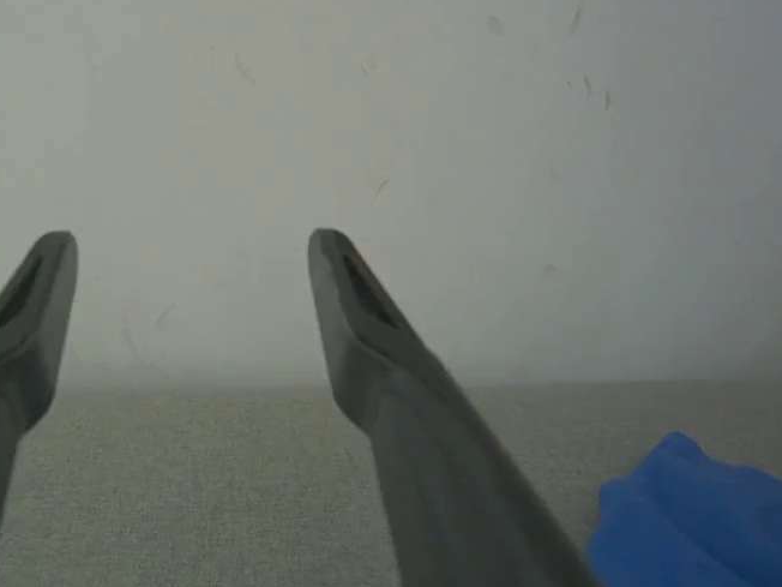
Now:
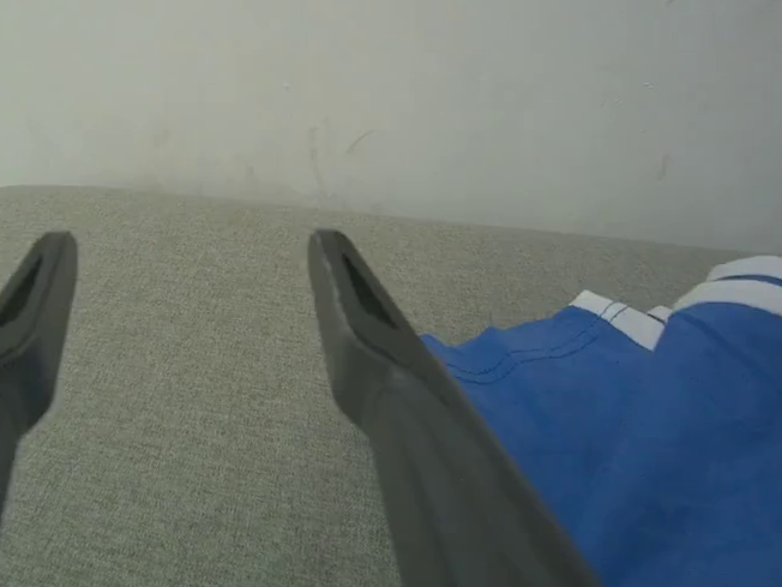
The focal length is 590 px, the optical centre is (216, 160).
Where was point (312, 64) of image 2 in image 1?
[117, 253]
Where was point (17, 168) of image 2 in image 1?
out of view
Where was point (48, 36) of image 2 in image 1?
out of view
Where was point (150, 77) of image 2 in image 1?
out of view
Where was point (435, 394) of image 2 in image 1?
on the gripper
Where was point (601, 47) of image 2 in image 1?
[342, 224]
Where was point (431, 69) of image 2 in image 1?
[216, 250]
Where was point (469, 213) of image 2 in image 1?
[270, 369]
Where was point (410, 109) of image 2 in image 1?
[205, 285]
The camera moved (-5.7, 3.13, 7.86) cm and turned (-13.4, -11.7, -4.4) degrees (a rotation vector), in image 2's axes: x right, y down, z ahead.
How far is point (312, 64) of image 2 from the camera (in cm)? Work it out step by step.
Same point in image 1: (117, 253)
Lens distortion: small
With the camera's turn undone = (117, 253) rotated by (13.4, 11.7, 4.4) degrees = (238, 110)
Parallax in x = 238 - 312 = -74 px
Pixels from centre = 238 - 216 = 22 px
Depth = (focal length * move right - pixels from centre * move ahead) / parallax = (590 * (-5.7) - 22 * 7.86) / (-74) = (-3363 - 172.92) / (-74) = -3535.92 / (-74) = 47.8 cm
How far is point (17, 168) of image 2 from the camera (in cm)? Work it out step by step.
Same point in image 1: out of view, so can't triangulate
Depth by eye ~ 61.0 cm
